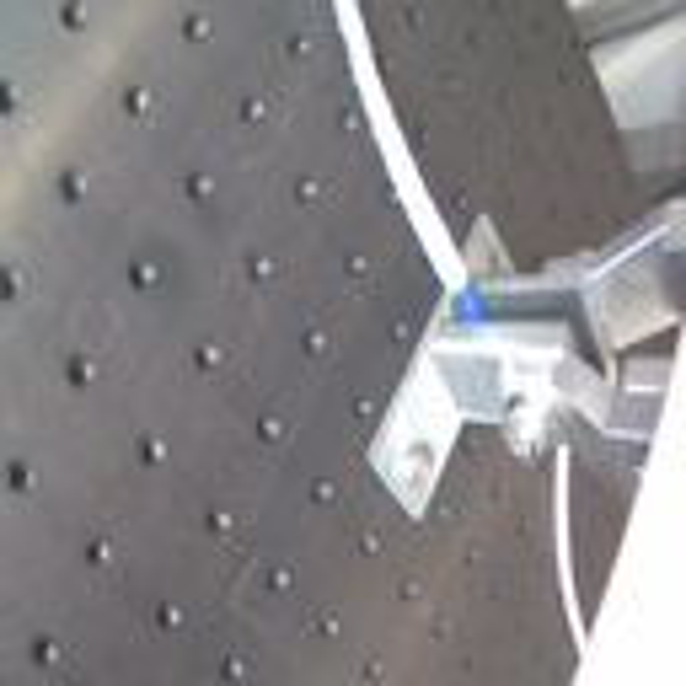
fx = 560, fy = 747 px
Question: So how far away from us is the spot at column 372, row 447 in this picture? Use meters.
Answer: Maybe 0.186 meters.

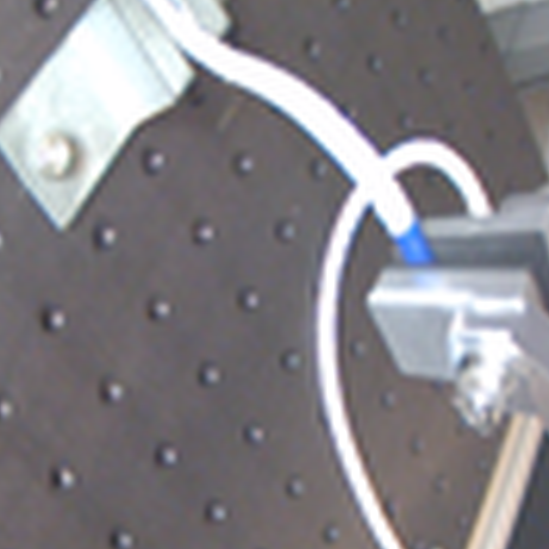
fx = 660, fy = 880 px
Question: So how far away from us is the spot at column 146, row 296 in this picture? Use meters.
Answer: Maybe 0.203 meters.

